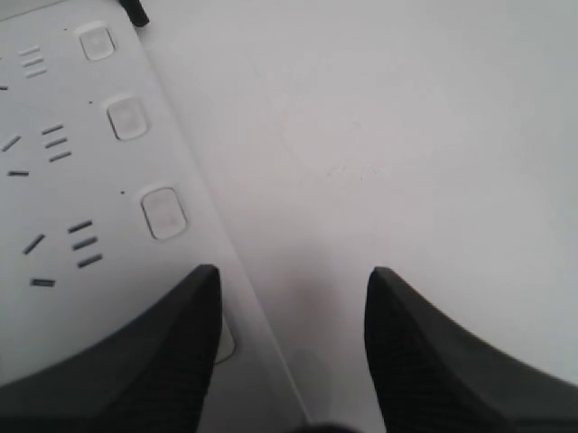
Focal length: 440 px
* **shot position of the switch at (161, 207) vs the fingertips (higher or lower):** higher
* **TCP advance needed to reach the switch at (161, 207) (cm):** 3.0
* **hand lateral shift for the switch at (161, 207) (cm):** 4.1 to the left
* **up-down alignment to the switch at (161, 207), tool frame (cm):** 2.2 up
